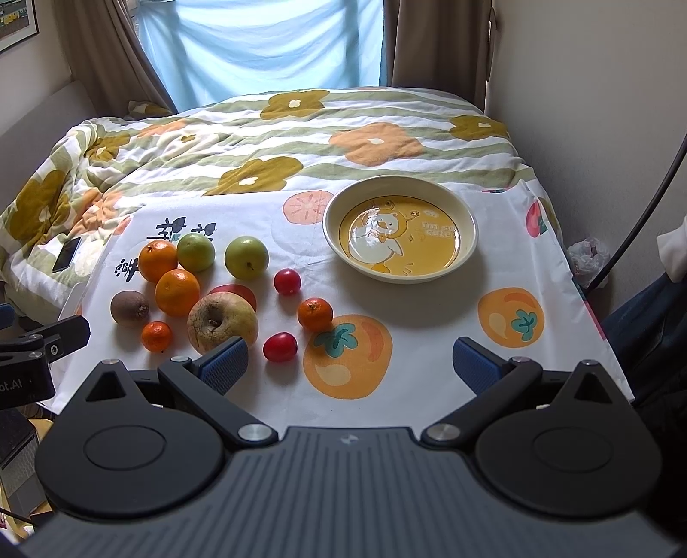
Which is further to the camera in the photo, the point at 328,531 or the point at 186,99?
the point at 186,99

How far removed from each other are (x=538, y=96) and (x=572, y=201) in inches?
16.33

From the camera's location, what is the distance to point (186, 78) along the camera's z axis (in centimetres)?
137.2

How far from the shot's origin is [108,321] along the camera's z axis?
1.123 ft

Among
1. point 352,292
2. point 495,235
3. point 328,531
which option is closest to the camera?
point 328,531

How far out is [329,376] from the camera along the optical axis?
30.0 cm

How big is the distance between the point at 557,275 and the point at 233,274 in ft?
1.262

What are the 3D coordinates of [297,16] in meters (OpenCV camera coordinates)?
(-0.244, -1.215, 1.208)

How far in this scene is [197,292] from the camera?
34.4cm

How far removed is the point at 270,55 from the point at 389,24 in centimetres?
61.5

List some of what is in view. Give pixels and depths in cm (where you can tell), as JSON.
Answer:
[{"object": "wall", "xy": [601, 107], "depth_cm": 60.2}, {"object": "kiwi", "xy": [129, 307], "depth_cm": 31.9}, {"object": "blotchy apple", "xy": [221, 321], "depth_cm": 28.3}, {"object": "empty yellow bear bowl", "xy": [402, 191], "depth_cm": 46.3}, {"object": "dark cable", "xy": [649, 208]}, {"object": "white printed cloth", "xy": [430, 344], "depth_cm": 31.9}]

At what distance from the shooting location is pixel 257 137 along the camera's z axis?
1031mm

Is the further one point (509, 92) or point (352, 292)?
point (509, 92)

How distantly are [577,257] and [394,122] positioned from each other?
29.20 inches

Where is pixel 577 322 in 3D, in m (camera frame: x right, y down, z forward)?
(0.243, 0.062, 0.269)

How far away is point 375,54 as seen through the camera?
139.1cm

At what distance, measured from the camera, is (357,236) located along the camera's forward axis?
1.364ft

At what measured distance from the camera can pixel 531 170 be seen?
30.64 inches
